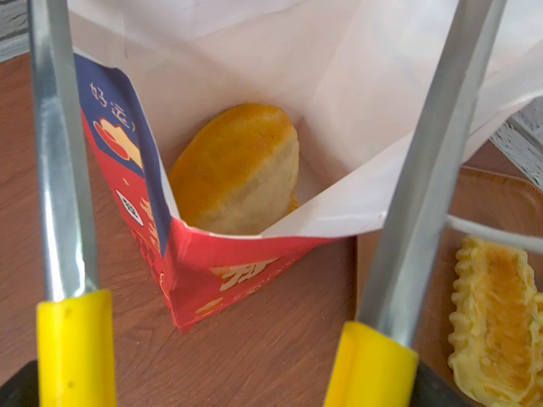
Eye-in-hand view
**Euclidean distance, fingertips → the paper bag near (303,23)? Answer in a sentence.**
From the end effector fingertips to the paper bag it is 0.208 metres.

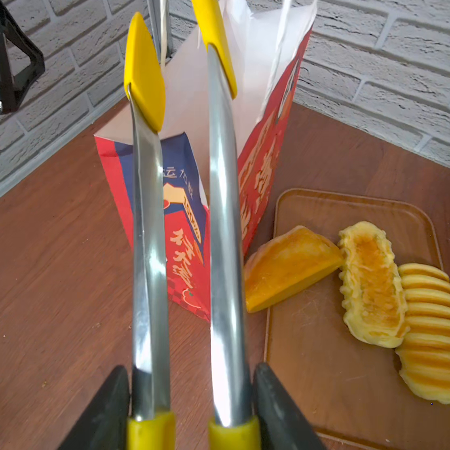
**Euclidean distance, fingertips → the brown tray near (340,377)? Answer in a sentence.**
From the end effector fingertips to the brown tray it is 0.316 metres.

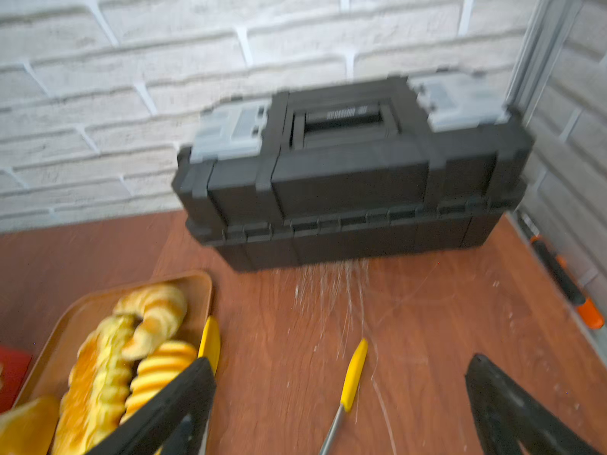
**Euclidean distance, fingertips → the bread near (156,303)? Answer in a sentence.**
From the end effector fingertips to the bread near (156,303) it is 0.339 metres.

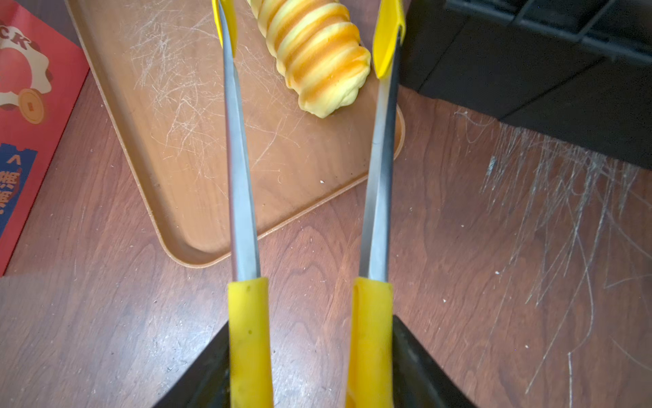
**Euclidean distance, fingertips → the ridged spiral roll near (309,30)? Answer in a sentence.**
From the end effector fingertips to the ridged spiral roll it is 0.176 metres.

